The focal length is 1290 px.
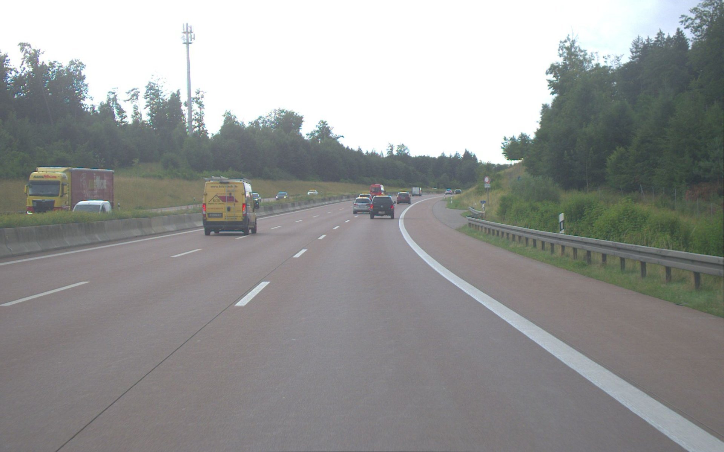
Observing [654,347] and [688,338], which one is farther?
[688,338]

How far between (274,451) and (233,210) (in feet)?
162

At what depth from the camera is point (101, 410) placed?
947 cm

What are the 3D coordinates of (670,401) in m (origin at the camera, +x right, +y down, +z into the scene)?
(2.43, 1.40, 10.10)

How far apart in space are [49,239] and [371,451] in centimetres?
3386

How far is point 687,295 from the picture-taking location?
20913 millimetres

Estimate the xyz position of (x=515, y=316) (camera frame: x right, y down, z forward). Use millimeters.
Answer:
(2150, 1299, 17783)

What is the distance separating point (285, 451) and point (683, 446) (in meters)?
2.55

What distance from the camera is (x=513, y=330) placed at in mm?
15738

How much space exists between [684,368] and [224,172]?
45913 millimetres

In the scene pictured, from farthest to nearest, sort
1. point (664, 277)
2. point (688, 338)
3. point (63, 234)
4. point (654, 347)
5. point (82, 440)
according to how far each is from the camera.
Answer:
point (63, 234), point (664, 277), point (688, 338), point (654, 347), point (82, 440)

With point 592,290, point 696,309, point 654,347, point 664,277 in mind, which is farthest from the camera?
point 664,277

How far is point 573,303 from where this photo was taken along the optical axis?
66.0ft

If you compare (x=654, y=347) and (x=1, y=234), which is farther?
(x=1, y=234)

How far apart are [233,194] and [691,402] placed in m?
47.7

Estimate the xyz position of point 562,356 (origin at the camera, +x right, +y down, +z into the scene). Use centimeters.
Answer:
(204, 136, 1306)

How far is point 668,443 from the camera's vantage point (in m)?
8.31

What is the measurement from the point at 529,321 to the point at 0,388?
8.13m

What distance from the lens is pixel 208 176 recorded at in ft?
187

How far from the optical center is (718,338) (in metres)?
14.9

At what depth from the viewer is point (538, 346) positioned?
14006 millimetres

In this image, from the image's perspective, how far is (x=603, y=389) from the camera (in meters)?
10.7
